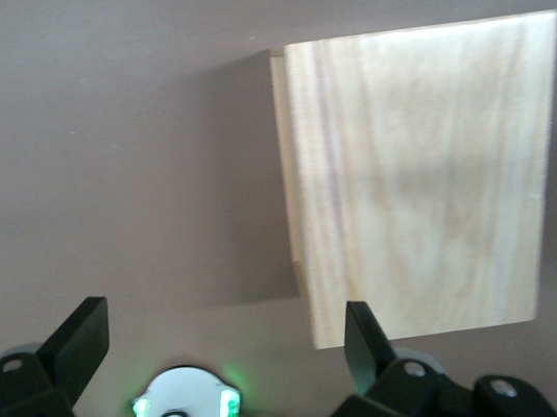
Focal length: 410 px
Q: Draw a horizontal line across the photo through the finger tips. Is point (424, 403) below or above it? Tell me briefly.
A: In the photo, point (424, 403) is below the finger tips.
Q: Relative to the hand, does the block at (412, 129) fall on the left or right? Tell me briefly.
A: Confirmed: right.
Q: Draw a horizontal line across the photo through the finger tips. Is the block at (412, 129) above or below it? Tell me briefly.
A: The block at (412, 129) appears above the finger tips in the photo.
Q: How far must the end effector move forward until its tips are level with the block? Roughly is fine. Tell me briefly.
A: It's 25 cm.
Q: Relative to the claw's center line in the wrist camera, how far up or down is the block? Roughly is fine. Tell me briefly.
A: The block is 8 cm up.
